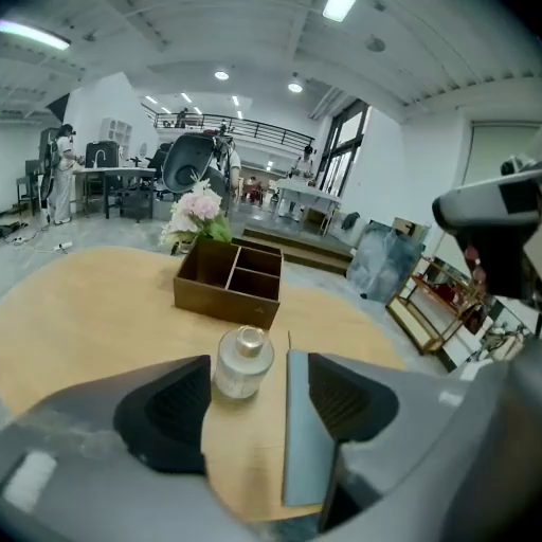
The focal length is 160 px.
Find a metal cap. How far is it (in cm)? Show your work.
Pixel: (250, 340)
Edges: (250, 326), (250, 357)
Size in the image = 357 - 326 = 31 px
Real size ≈ 3.2 cm
Depth = focal length * real size / size in the image = 160 * 3.2 / 31 = 16.5 cm
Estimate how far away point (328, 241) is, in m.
2.361
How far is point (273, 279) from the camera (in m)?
0.293
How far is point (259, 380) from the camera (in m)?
0.163
